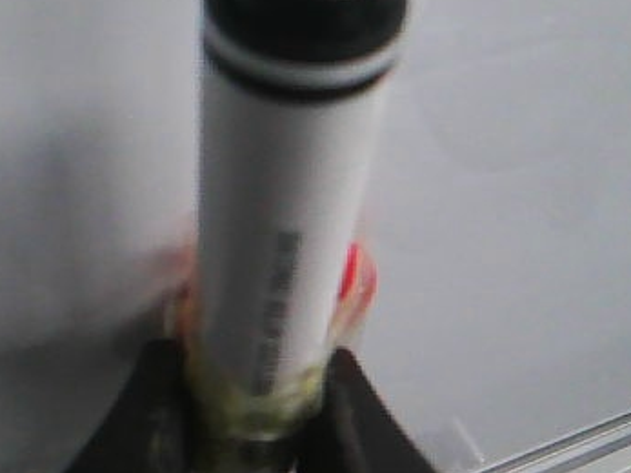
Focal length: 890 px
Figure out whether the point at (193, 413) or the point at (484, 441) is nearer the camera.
the point at (193, 413)
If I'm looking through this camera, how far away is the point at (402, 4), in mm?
66 mm
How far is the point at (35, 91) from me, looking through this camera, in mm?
83 mm
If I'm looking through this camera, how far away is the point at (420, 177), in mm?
130 mm
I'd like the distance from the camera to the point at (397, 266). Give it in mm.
148 mm
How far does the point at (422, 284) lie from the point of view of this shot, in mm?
157 mm
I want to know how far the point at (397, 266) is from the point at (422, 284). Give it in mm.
11 mm
